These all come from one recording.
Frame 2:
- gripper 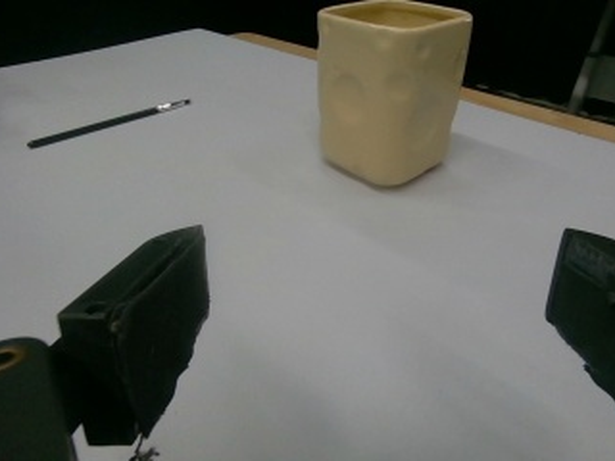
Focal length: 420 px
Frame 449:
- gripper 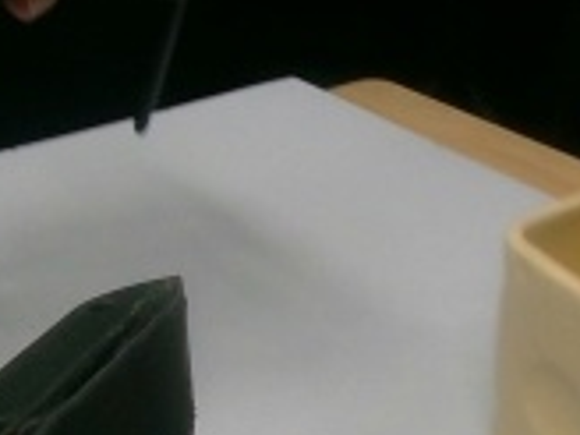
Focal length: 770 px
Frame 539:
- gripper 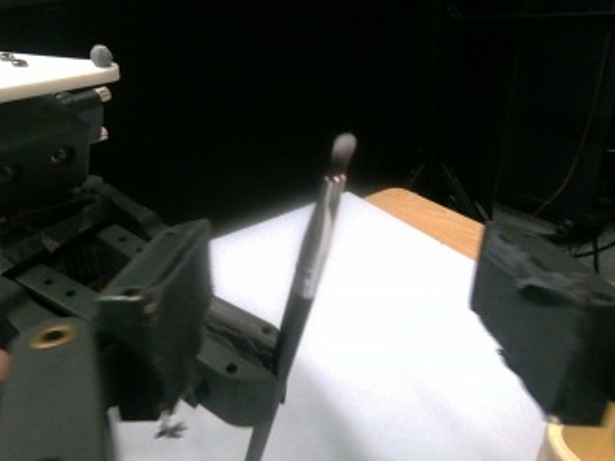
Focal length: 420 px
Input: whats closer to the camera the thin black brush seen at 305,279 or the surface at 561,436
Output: The thin black brush seen at 305,279.
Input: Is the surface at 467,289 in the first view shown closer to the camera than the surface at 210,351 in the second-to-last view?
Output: Yes.
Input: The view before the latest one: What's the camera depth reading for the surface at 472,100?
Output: 172.0 centimeters.
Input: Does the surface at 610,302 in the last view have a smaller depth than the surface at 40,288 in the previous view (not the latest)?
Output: Yes.
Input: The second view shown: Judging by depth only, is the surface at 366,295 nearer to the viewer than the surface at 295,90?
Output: Yes.
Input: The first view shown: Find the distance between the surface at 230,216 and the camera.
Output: 28.4 centimeters.
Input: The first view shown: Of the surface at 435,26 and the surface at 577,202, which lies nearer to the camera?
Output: The surface at 435,26.
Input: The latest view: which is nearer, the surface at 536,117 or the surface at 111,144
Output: The surface at 111,144.
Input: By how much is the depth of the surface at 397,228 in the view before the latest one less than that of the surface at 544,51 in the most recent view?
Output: 86.8 centimeters.
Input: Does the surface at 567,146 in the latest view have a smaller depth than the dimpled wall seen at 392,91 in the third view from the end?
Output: No.
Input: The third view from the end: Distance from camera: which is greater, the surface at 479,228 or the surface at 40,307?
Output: The surface at 479,228.
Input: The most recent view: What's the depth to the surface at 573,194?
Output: 147.2 centimeters.
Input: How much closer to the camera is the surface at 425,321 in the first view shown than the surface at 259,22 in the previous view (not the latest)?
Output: 126.7 centimeters.
